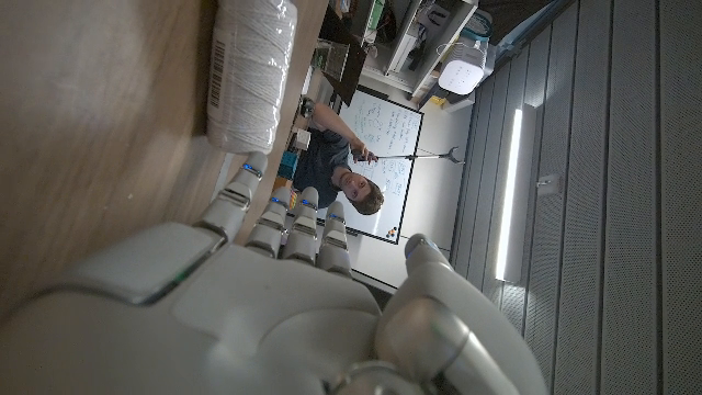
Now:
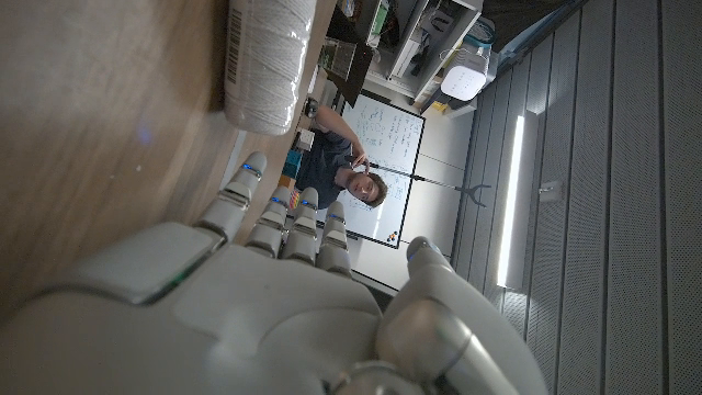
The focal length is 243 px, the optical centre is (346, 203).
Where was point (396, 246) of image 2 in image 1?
[395, 241]
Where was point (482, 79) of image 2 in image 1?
[479, 73]
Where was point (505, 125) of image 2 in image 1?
[503, 119]
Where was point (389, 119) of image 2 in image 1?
[387, 114]
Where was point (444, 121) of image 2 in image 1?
[443, 115]
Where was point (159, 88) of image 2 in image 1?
[146, 123]
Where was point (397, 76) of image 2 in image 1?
[395, 71]
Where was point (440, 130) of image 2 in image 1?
[438, 124]
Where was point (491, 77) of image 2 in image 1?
[489, 70]
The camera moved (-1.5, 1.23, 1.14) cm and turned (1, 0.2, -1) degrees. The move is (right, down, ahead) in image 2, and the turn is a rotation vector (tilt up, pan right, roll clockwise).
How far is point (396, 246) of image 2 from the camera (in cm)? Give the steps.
Same point in image 1: (395, 241)
Lens distortion: small
Corrected for the turn = (395, 241) rotated by (-1, -0.2, 1) degrees = (394, 246)
Disparity in x = 394 - 396 = -2 px, too small to triangulate
Estimated depth: about 205.7 cm
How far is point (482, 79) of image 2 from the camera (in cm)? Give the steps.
Same point in image 1: (479, 73)
Lens distortion: small, but non-square pixels can throw off triangulation
Estimated depth: about 183.9 cm
